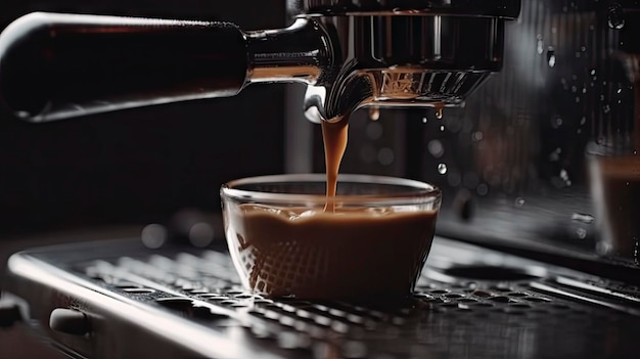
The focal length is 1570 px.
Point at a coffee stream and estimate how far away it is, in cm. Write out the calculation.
Position in the image: (333, 154)
Edges: (328, 211), (336, 118)
Apparent span = √((336 - 328)² + (211 - 118)²) = 93 px
True span ≈ 3.5 cm
Distance from the camera = focal length × true span / apparent span = 1570 × 3.5 / 93 = 59.1 cm
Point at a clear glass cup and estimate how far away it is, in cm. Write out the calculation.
Position in the image: (329, 239)
Edges: (225, 231), (431, 237)
Apparent span = √((431 - 225)² + (237 - 231)²) = 206 px
True span ≈ 7.4 cm
Distance from the camera = focal length × true span / apparent span = 1570 × 7.4 / 206 = 56.4 cm
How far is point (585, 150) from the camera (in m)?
0.614
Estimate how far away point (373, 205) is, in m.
0.557
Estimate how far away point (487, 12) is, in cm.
55.3
